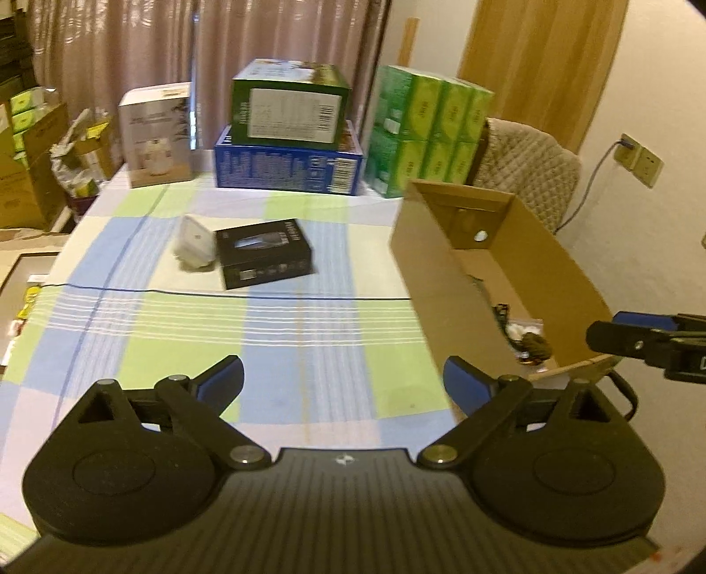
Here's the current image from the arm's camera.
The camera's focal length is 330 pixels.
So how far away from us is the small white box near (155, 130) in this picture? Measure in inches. Approximately 19.1 inches
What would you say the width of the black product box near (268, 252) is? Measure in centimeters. Approximately 12.1 centimeters
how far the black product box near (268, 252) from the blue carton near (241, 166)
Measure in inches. Approximately 9.5 inches
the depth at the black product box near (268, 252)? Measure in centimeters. Approximately 42.3 centimeters
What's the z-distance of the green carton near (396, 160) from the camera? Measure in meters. Approximately 0.605 meters
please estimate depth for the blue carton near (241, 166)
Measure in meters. Approximately 0.564 meters
